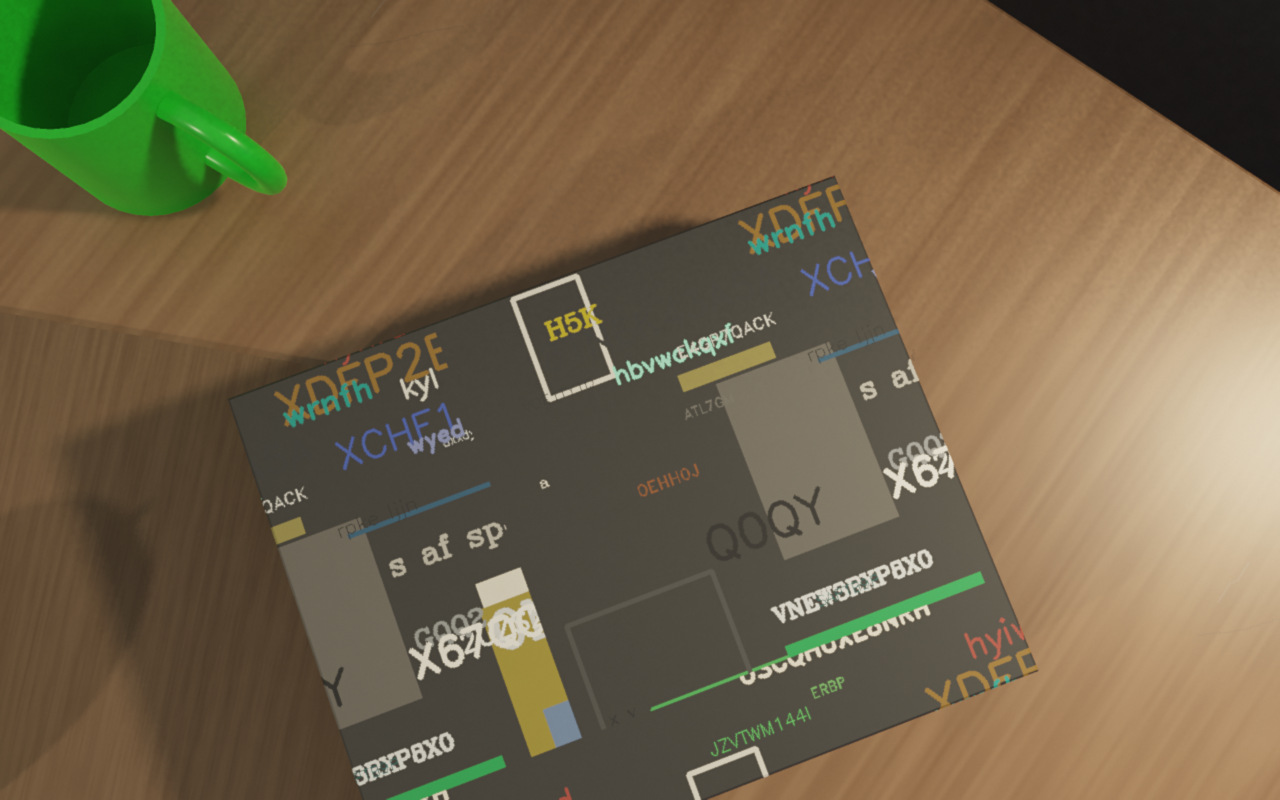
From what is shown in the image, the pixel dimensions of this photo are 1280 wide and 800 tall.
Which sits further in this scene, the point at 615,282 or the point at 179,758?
the point at 179,758

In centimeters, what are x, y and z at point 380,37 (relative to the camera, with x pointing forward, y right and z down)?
(52.1, -9.9, -13.8)

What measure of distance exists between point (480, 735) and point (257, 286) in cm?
19.3

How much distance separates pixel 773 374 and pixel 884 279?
9.1 centimetres

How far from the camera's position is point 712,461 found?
43.4 cm

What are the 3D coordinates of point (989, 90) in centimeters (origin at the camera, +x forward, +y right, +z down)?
(51.7, 13.2, -11.7)

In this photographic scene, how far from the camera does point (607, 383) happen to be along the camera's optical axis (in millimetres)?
438

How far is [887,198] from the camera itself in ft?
1.676

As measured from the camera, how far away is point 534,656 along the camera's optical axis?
0.425 meters

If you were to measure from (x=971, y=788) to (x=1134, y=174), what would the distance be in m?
0.233

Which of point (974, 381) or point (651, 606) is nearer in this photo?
point (651, 606)

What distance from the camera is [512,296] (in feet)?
1.450

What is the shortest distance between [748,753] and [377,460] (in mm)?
148

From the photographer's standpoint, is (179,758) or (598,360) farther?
(179,758)

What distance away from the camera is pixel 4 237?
511mm

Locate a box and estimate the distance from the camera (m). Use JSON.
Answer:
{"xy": [633, 525], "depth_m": 0.431}

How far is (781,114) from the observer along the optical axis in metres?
0.516

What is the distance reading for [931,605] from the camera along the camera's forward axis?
427 mm
